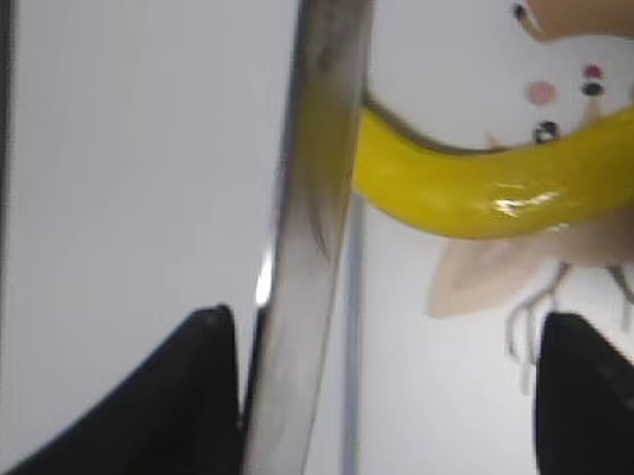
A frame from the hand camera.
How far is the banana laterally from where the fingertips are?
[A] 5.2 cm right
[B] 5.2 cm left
[A] 5.2 cm right
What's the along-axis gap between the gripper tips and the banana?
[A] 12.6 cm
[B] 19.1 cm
[B] 19.1 cm
